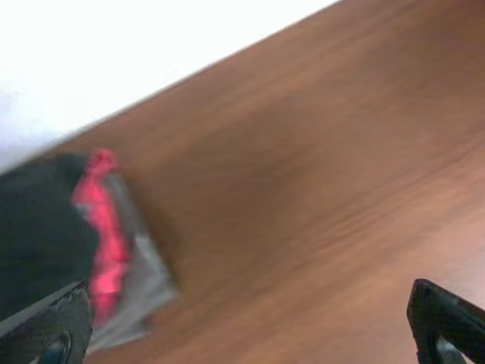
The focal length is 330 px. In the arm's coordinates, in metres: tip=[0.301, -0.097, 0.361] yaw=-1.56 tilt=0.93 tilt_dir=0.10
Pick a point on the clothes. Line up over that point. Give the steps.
Clothes: pixel (10, 243)
Going straight down, the gripper lands at: (286, 336)
Offset right in the image ≈ -0.328 m
Offset up in the image ≈ 0.099 m
Image right, in the arm's axes = (cos(yaw), sin(yaw)) = (cos(-1.56), sin(-1.56)) = (0.011, -1.000)
Image up, in the arm's axes = (-sin(yaw), cos(yaw)) = (1.000, 0.011)
Move = offset right · image right + offset up · image up = -0.328 · (0.011, -1.000) + 0.099 · (1.000, 0.011) = (0.095, 0.329) m
Target = tip + move = (0.301, -0.097) + (0.095, 0.329) = (0.396, 0.232) m
Distance to move = √(0.095² + 0.329²) = 0.342 m
Lined up before moving (within 0.02 m)? 0.342 ≥ 0.02, so no
